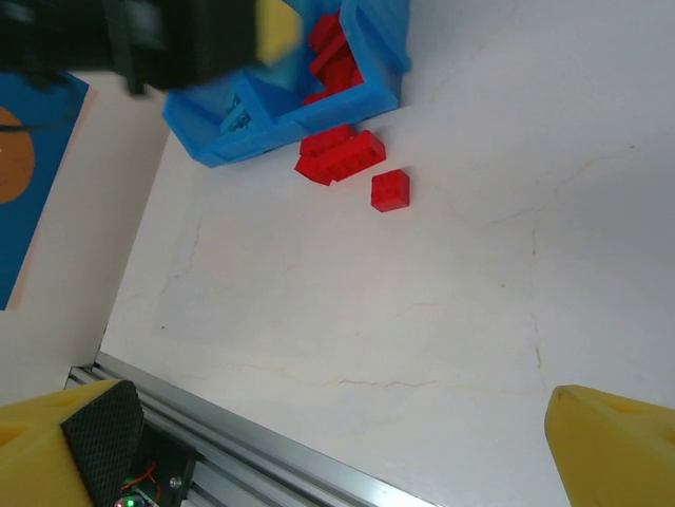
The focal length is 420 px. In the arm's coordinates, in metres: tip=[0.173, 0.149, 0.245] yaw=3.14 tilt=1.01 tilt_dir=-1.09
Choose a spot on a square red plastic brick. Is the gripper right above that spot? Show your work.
Square red plastic brick: at (390, 195)
Going straight down, the gripper lands at: (556, 414)
Gap right in the picture: about -0.104 m
Gap up in the picture: about 0.189 m
Picture right, in the arm's axes = (cos(yaw), sin(yaw)) = (cos(3.14), sin(3.14)) = (-1.000, 0.002)
Picture up, in the arm's axes = (-sin(yaw), cos(yaw)) = (-0.002, -1.000)
Move = gap right * picture right + gap up * picture up = -0.104 * (-1.000, 0.002) + 0.189 * (-0.002, -1.000) = (0.104, -0.189) m
Target = tip + move = (0.173, 0.149) + (0.104, -0.189) = (0.277, -0.040) m
Length of the move = sqrt(0.104^2 + (-0.189)^2) = 0.216 m
Lined up (within 0.02 m)? 0.216 >= 0.02, so no
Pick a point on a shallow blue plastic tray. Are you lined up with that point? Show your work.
Shallow blue plastic tray: at (272, 121)
Going straight down, the gripper lands at: (556, 414)
Gap right in the picture: about -0.227 m
Gap up in the picture: about 0.307 m
Picture right, in the arm's axes = (cos(yaw), sin(yaw)) = (cos(3.14), sin(3.14)) = (-1.000, 0.002)
Picture up, in the arm's axes = (-sin(yaw), cos(yaw)) = (-0.002, -1.000)
Move = gap right * picture right + gap up * picture up = -0.227 * (-1.000, 0.002) + 0.307 * (-0.002, -1.000) = (0.226, -0.307) m
Target = tip + move = (0.173, 0.149) + (0.226, -0.307) = (0.399, -0.158) m
Length of the move = sqrt(0.226^2 + (-0.307)^2) = 0.381 m
Lined up (within 0.02 m)? 0.381 >= 0.02, so no
